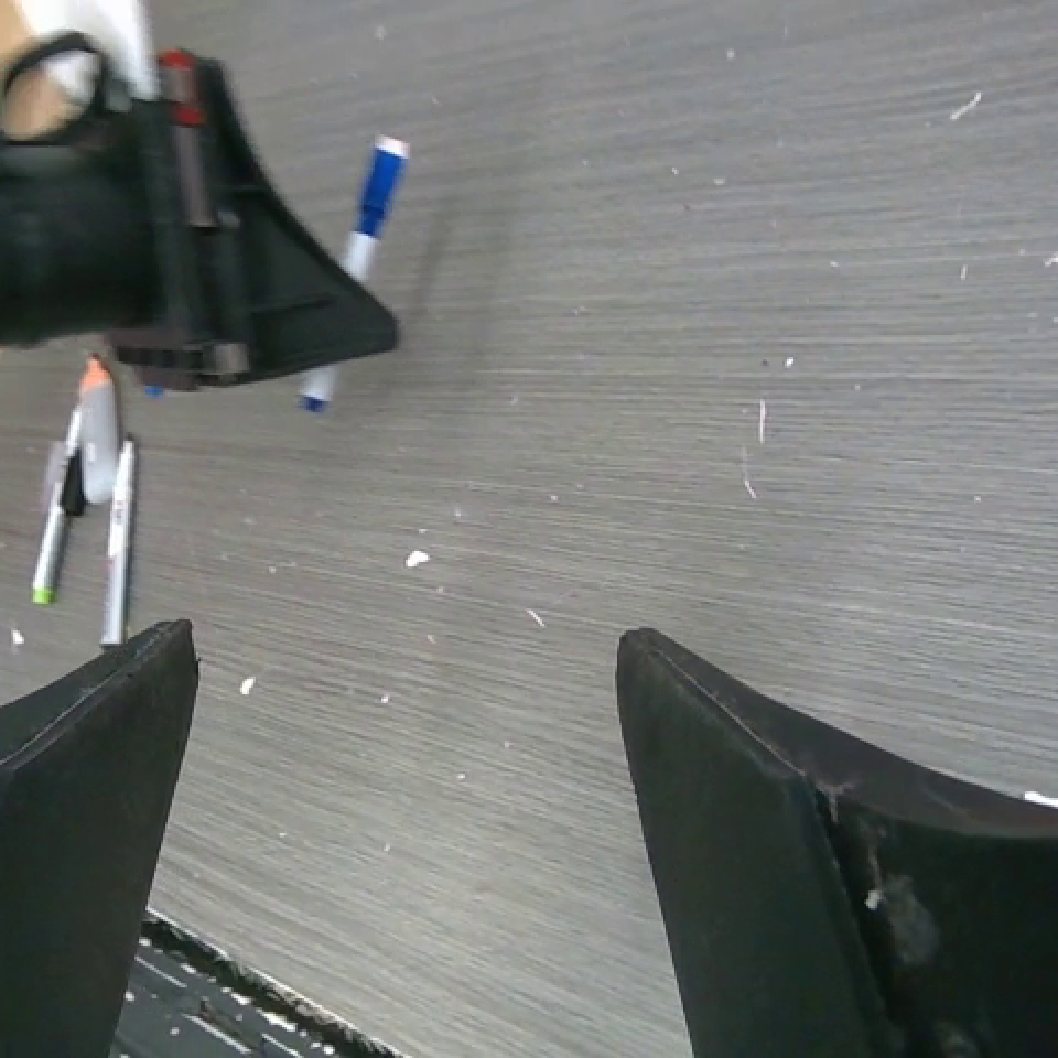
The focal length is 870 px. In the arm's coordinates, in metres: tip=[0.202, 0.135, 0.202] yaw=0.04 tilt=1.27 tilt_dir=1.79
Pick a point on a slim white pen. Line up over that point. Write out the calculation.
Slim white pen: pixel (122, 512)
Where the gripper would land: (690, 749)
Gap right in the image ≈ -0.298 m
Gap up in the image ≈ 0.148 m
Image right, in the arm's axes = (cos(yaw), sin(yaw)) = (cos(0.04), sin(0.04)) = (0.999, 0.040)
Image up, in the arm's axes = (-sin(yaw), cos(yaw)) = (-0.040, 0.999)
Move = gap right × image right + gap up × image up = -0.298 × (0.999, 0.040) + 0.148 × (-0.040, 0.999) = (-0.304, 0.136) m
New position = tip + move = (0.202, 0.135) + (-0.304, 0.136) = (-0.102, 0.271) m
Length of the move = √((-0.304)² + 0.136²) = 0.333 m
Lined up before the move (within 0.02 m)? 0.333 ≥ 0.02, so no
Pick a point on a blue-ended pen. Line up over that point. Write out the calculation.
Blue-ended pen: pixel (391, 153)
Where the gripper would land: (690, 749)
Gap right in the image ≈ -0.062 m
Gap up in the image ≈ 0.216 m
Image right, in the arm's axes = (cos(yaw), sin(yaw)) = (cos(0.04), sin(0.04)) = (0.999, 0.040)
Image up, in the arm's axes = (-sin(yaw), cos(yaw)) = (-0.040, 0.999)
Move = gap right × image right + gap up × image up = -0.062 × (0.999, 0.040) + 0.216 × (-0.040, 0.999) = (-0.071, 0.213) m
New position = tip + move = (0.202, 0.135) + (-0.071, 0.213) = (0.131, 0.348) m
Length of the move = √((-0.071)² + 0.213²) = 0.225 m
Lined up before the move (within 0.02 m)? 0.225 ≥ 0.02, so no
